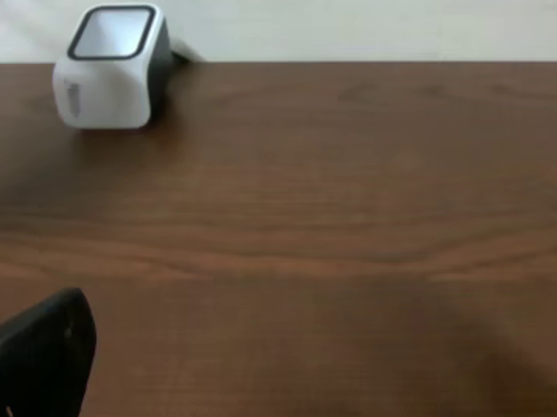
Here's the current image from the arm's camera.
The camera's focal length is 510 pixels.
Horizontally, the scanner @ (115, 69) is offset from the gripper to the left.
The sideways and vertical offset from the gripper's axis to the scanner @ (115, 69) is 0.196 m to the left and 0.055 m down.
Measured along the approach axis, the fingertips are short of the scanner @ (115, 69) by 0.361 m.
